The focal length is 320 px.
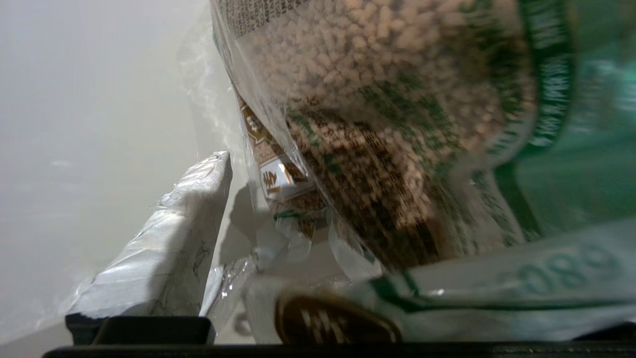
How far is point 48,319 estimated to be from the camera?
394mm

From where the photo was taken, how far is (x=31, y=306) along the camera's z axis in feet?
1.274

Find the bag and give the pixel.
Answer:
[397, 125]
